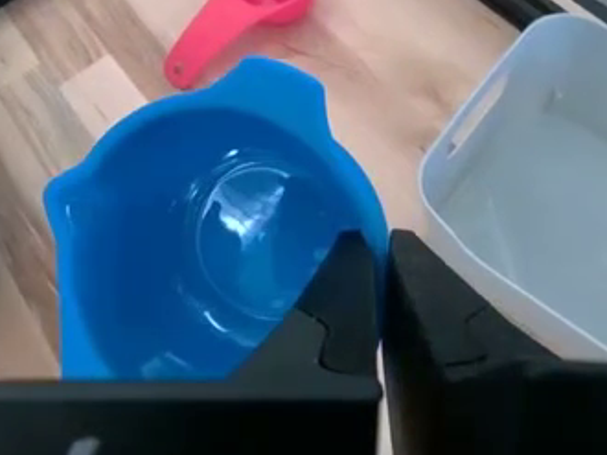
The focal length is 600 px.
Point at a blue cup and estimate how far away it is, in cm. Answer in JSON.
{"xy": [210, 199], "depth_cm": 13.1}
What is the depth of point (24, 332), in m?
0.35
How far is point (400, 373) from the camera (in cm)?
7.6
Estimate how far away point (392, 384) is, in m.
0.08
